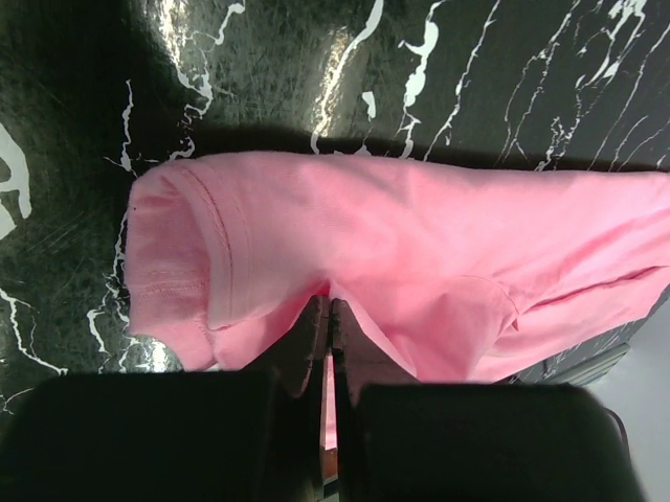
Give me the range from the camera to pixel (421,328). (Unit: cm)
25.4 cm
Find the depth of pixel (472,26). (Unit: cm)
14.6 cm
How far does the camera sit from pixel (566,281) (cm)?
31.9 cm
